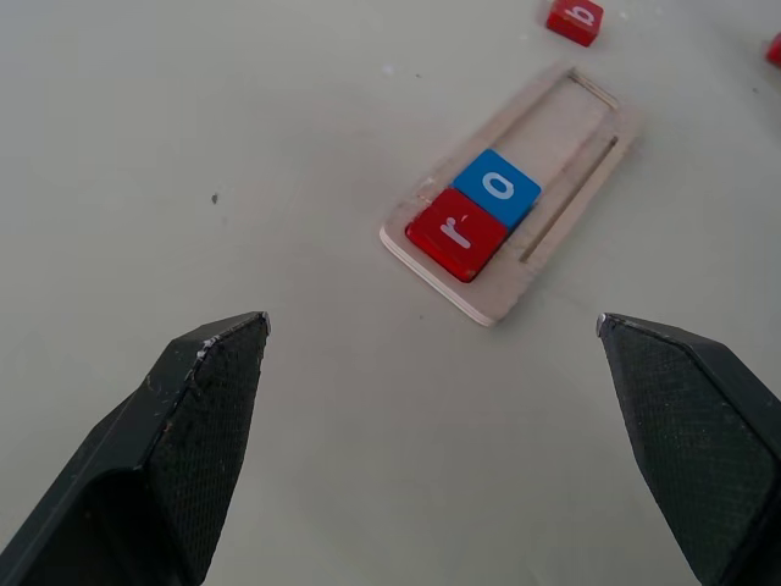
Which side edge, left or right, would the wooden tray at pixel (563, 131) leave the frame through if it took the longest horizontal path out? left
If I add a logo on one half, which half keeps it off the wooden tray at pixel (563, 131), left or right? left
